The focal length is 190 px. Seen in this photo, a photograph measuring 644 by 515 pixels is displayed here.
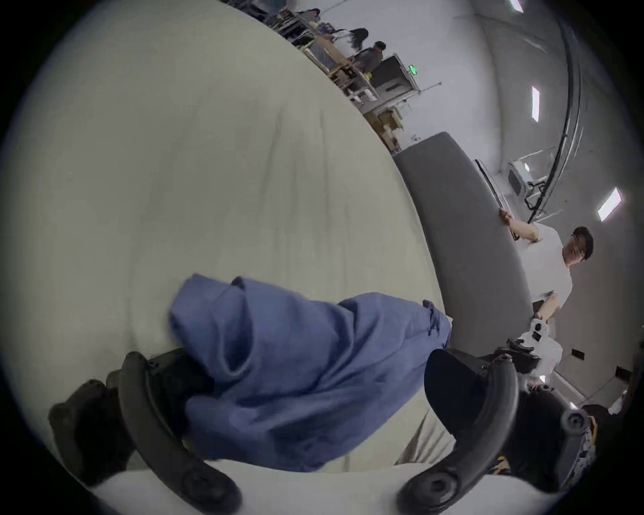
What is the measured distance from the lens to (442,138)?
1017 mm

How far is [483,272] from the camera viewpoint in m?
0.755

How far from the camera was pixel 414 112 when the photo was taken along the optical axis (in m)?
4.719

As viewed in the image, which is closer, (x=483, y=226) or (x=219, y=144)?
(x=219, y=144)

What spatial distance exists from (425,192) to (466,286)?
0.646m

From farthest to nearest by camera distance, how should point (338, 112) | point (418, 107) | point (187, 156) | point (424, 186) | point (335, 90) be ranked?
point (418, 107) > point (424, 186) > point (335, 90) > point (338, 112) > point (187, 156)

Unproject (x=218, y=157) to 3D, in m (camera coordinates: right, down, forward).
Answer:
(-0.095, -0.093, 0.143)

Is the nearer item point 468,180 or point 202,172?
point 202,172

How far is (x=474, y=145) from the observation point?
222.52 inches

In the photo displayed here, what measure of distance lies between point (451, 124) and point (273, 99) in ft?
27.494

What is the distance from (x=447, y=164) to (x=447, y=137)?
25.3cm

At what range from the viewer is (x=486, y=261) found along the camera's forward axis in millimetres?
748

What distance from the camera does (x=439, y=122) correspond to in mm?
4983

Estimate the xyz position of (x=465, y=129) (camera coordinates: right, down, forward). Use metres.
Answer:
(5.731, -5.158, 5.004)

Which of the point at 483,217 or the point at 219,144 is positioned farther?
the point at 483,217

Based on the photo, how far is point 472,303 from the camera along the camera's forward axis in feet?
2.529

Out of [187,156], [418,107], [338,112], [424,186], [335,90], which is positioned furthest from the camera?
[418,107]

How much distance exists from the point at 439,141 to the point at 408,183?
42.2cm

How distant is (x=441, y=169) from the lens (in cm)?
101.4

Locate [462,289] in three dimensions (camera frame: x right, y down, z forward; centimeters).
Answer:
(74.0, 16.5, 82.3)

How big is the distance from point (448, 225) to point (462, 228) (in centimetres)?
8.7

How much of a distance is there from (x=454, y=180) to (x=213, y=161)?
4.200 ft

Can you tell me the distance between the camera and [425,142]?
1.123 metres
